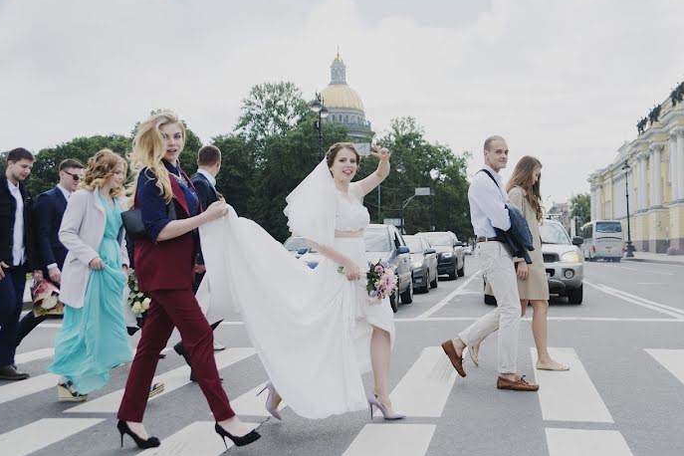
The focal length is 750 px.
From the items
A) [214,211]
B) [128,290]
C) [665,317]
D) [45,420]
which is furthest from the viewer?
[665,317]

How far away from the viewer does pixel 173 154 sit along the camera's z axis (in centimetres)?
497

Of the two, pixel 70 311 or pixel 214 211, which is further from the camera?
pixel 70 311

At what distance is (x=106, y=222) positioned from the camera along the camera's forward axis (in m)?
6.53

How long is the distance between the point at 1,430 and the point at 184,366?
2686 mm

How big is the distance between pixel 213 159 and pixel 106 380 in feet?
8.78

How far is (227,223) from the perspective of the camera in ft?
16.6

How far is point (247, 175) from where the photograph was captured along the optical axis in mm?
72814

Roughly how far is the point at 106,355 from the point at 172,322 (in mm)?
1612

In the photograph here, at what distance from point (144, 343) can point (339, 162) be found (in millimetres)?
1766

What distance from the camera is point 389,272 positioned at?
5.39 m

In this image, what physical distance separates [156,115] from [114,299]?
2.00 metres

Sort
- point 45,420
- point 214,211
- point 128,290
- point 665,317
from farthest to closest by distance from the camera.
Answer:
point 665,317 > point 128,290 > point 45,420 > point 214,211

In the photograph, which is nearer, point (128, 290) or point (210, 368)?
point (210, 368)

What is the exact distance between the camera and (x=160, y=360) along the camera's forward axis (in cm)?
845

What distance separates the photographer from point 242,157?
72344 mm

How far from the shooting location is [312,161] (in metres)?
69.2

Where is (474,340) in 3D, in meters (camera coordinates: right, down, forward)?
(1.24, 1.05, 7.05)

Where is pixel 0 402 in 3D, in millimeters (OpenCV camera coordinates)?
(-2782, 1423, 6296)

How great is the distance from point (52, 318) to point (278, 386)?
10289 mm

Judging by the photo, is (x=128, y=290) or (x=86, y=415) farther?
(x=128, y=290)

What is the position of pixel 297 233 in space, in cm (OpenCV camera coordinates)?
(-32, 4, 534)

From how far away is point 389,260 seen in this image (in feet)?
45.2
